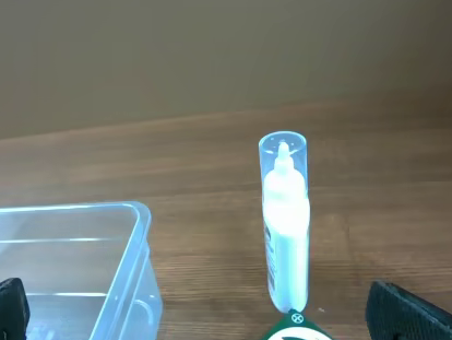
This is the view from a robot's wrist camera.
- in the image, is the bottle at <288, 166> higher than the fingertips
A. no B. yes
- B
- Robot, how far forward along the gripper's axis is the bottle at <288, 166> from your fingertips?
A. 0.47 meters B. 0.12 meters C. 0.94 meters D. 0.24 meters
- B
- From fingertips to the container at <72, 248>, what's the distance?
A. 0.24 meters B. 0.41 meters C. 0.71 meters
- A
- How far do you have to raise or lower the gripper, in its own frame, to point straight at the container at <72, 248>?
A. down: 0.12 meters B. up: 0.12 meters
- A
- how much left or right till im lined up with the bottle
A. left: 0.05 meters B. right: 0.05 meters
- B
